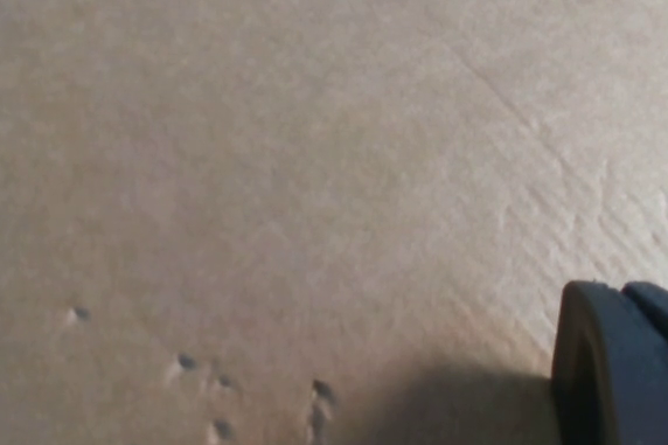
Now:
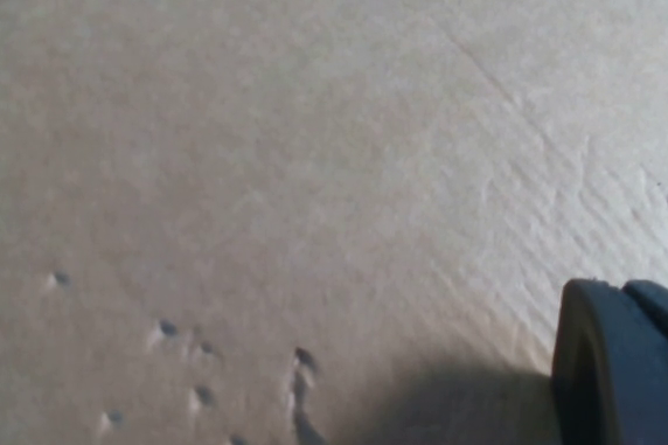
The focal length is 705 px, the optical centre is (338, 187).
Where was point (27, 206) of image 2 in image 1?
[48, 240]
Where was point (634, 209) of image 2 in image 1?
[655, 233]
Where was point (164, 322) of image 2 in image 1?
[182, 356]
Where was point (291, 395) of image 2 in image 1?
[309, 428]
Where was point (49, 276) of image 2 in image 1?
[69, 311]
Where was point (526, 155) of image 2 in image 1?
[543, 180]
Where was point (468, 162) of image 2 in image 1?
[485, 189]
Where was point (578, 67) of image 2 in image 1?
[595, 89]
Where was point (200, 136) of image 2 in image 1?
[217, 167]
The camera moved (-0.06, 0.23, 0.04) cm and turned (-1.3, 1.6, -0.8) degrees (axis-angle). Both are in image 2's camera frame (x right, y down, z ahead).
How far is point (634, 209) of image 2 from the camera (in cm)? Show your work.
In image 1: (655, 233)
Lens distortion: small
Corrected for the turn = (655, 233) rotated by (1.3, -1.6, 0.8) degrees = (631, 221)
Parallax in y = 221 - 209 = 12 px
Pixels from centre = 221 - 187 = 34 px
Depth = (focal length * move down - pixels from centre * move ahead) / parallax = (705 * 0.23 - 34 * 0.04) / 12 = (162.15 - 1.36) / 12 = 160.79 / 12 = 13.4 cm
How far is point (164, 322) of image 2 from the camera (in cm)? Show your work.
In image 1: (182, 356)
Lens distortion: small
Corrected for the turn = (182, 356) rotated by (1.3, -1.6, 0.8) degrees = (160, 338)
Parallax in y = 338 - 322 = 16 px
Pixels from centre = 338 - 187 = 151 px
Depth = (focal length * move down - pixels from centre * move ahead) / parallax = (705 * 0.23 - 151 * 0.04) / 16 = (162.15 - 6.04) / 16 = 156.11 / 16 = 9.8 cm
